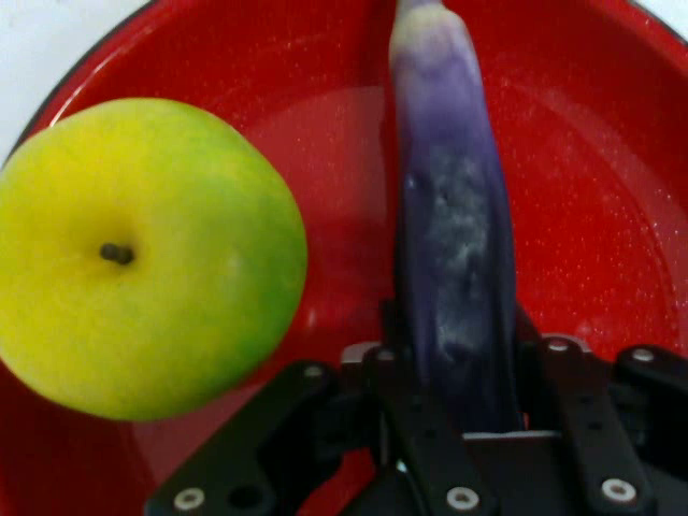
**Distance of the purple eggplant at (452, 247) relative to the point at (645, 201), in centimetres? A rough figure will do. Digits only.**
7

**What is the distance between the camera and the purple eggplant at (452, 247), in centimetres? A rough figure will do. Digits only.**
16

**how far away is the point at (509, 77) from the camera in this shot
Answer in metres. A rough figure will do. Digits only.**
0.20

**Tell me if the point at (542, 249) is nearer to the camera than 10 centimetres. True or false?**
false

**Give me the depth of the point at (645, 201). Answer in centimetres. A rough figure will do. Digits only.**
19

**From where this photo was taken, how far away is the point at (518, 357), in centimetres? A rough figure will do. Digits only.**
15

